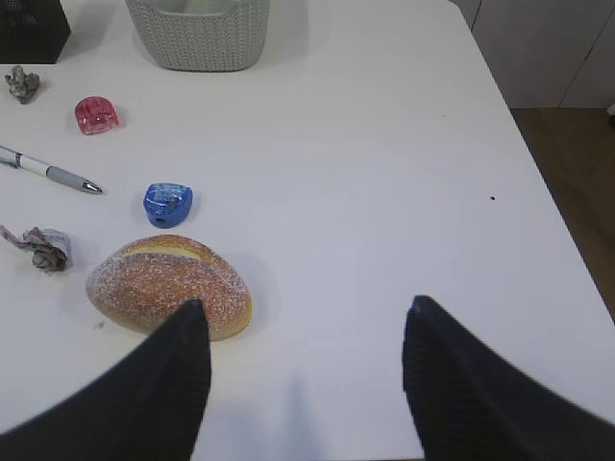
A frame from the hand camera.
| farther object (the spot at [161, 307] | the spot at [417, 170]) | the spot at [417, 170] |
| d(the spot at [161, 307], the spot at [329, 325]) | 12.4 centimeters |
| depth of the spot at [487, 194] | 44.2 centimeters |
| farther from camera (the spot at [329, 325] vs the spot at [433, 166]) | the spot at [433, 166] |
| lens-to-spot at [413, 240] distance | 40.6 centimeters |
